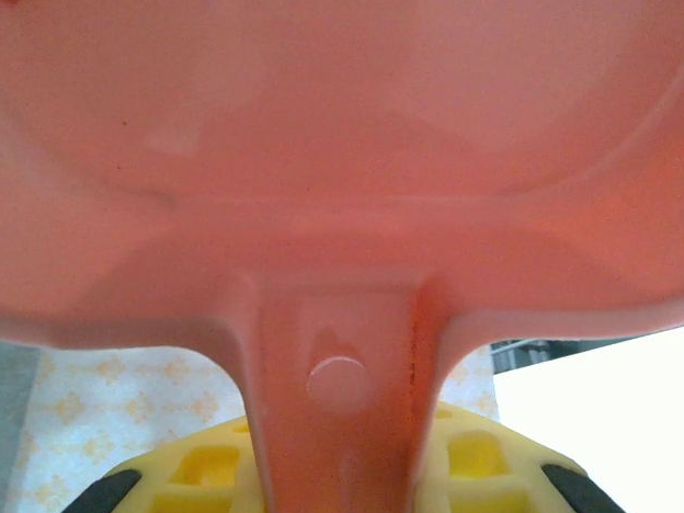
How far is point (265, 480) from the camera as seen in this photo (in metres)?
0.064

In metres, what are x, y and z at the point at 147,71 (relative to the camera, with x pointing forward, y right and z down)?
(0.071, -0.032, -0.031)

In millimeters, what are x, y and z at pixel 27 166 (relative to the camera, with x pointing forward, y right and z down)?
(70, -52, -15)

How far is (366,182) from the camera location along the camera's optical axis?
2.98 inches

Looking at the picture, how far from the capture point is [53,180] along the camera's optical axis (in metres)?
0.071

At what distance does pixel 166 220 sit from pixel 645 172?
8.1 cm

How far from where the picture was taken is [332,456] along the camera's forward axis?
0.219 feet

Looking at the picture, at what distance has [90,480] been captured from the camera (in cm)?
75.8

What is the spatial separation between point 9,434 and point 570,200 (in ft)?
2.765

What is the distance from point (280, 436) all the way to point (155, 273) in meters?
0.031

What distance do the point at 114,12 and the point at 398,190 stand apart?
54 millimetres

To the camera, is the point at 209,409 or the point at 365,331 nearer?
the point at 365,331

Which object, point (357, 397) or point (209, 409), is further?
point (209, 409)

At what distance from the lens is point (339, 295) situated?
62 millimetres

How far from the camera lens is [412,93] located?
73 millimetres

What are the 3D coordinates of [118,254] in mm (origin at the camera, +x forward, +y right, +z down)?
(67, -35, 0)

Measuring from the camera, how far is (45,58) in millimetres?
68

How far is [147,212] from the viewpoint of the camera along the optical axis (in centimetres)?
7.4

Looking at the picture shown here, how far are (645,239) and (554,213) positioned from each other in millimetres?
14

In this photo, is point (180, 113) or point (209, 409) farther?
point (209, 409)

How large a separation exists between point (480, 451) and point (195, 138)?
7.2cm
